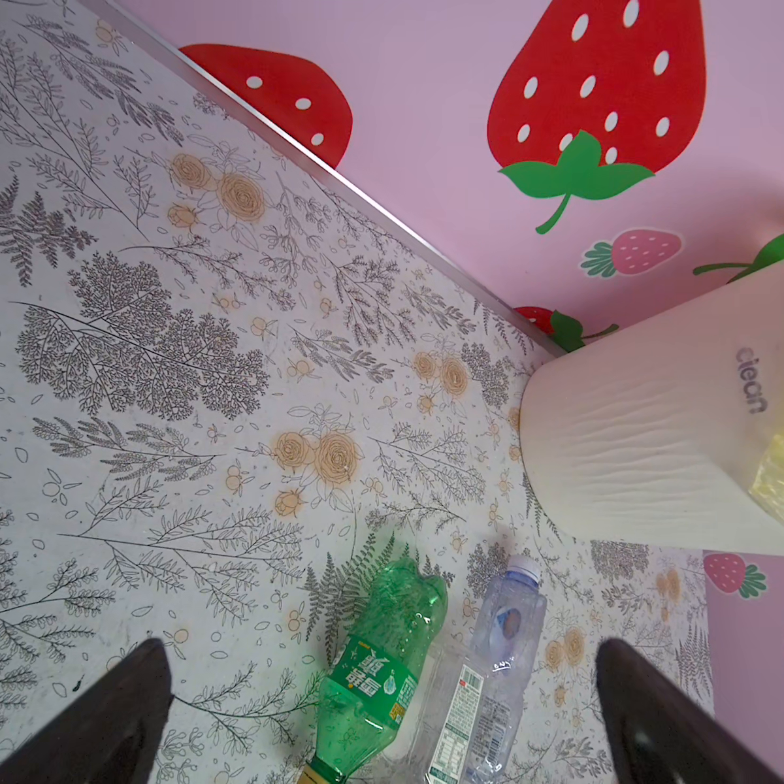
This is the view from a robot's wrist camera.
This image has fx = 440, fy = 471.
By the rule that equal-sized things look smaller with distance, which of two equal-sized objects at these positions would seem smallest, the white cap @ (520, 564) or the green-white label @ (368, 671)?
The white cap
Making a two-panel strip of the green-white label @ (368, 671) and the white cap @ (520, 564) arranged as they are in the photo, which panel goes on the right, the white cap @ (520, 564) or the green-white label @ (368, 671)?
The white cap
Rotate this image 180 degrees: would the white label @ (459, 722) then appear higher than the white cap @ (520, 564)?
Yes
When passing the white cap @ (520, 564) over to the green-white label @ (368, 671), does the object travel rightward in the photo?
No
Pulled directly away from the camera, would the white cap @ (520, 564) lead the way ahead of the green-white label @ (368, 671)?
Yes
